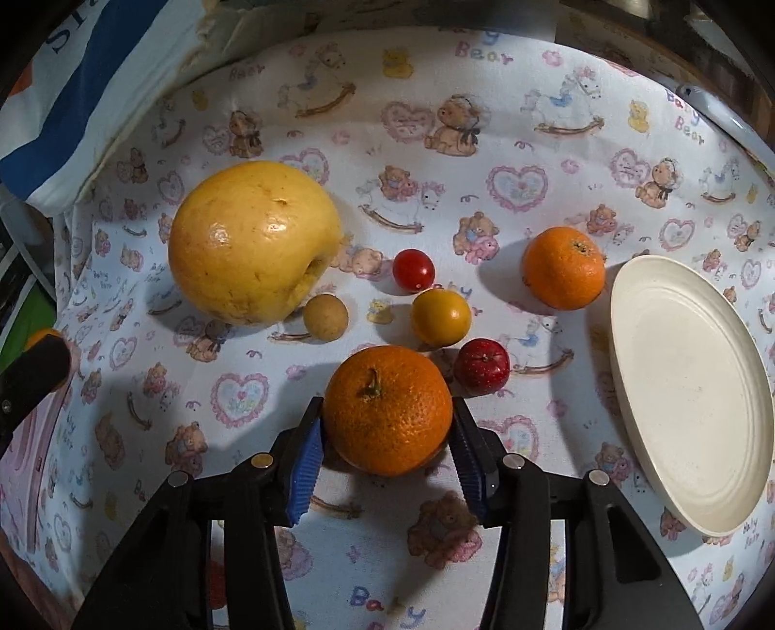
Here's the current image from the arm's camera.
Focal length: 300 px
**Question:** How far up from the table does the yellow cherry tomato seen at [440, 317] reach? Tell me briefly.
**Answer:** I'd say 2.5cm.

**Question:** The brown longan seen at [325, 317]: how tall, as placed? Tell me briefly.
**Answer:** I'd say 2.0cm.

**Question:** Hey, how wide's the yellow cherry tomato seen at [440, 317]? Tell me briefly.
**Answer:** Somewhere near 2.8cm.

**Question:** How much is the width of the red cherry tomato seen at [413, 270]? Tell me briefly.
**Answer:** That'd be about 2.3cm.

